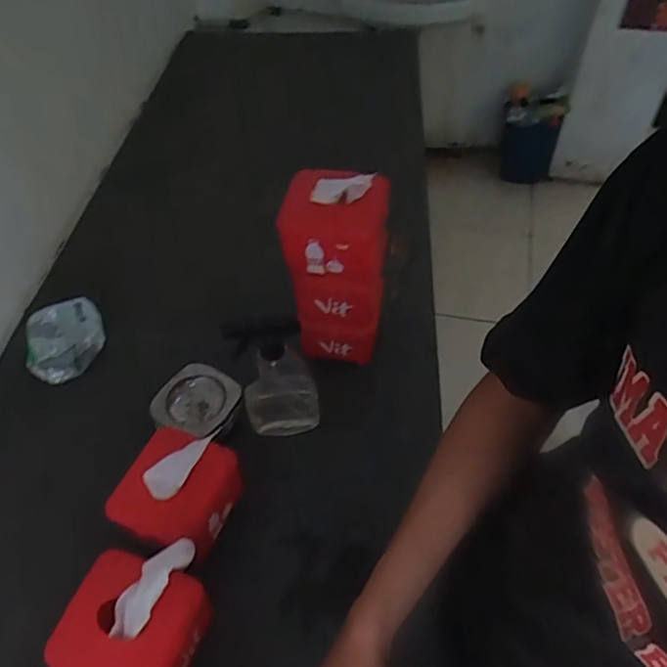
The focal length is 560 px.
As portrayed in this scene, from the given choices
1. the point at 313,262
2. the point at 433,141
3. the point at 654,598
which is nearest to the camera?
the point at 654,598

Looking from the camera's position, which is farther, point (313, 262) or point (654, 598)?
point (313, 262)

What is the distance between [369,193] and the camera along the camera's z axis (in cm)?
68.3

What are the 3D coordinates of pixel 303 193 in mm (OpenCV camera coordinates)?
(-36, -169, 670)

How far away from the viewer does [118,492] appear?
62.9 cm

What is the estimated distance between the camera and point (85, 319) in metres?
0.87

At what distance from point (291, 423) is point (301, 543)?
0.518ft

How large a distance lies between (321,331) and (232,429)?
186 mm

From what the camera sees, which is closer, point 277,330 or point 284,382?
point 277,330

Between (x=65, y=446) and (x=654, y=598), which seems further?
(x=65, y=446)

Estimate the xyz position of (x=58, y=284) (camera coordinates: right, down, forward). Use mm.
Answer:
(-510, -92, 1029)

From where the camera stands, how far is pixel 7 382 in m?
0.81

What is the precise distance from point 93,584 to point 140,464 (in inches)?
5.00

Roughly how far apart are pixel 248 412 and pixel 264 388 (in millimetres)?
41

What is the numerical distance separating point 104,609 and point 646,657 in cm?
49.2

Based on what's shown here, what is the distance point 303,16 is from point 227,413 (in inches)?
79.44

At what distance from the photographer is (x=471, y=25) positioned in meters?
2.09

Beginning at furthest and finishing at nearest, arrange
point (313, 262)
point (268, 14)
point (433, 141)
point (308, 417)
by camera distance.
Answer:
point (433, 141) > point (268, 14) > point (308, 417) > point (313, 262)

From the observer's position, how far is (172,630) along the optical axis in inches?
21.35

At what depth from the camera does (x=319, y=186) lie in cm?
66.5

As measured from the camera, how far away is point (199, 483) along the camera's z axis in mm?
655

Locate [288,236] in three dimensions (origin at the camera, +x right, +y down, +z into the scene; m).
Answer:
(-0.056, -0.121, 0.689)

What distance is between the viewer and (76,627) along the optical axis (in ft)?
1.80
